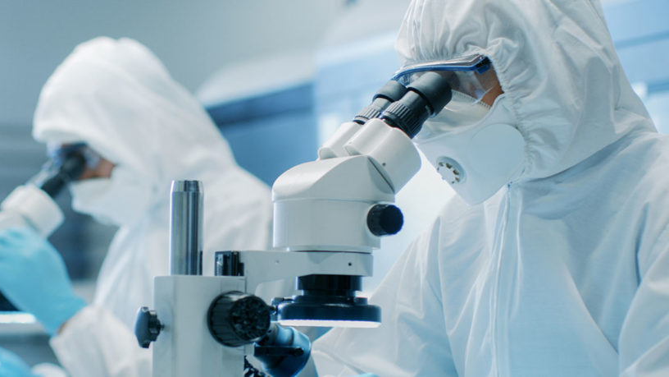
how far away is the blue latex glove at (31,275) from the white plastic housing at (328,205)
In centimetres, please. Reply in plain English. Best guess: 90.8 centimeters.
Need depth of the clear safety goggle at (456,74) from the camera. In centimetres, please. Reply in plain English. Somewhere near 117.3 centimeters.
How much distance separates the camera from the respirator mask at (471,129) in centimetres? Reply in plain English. That's 114.1 centimeters.
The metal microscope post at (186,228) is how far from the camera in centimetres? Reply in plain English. Depth: 109.5 centimeters.
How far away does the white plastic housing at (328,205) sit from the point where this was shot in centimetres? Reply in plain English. Roughly 104.2 centimeters from the viewpoint.
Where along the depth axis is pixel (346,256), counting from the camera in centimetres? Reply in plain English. 105.8 centimeters or so.
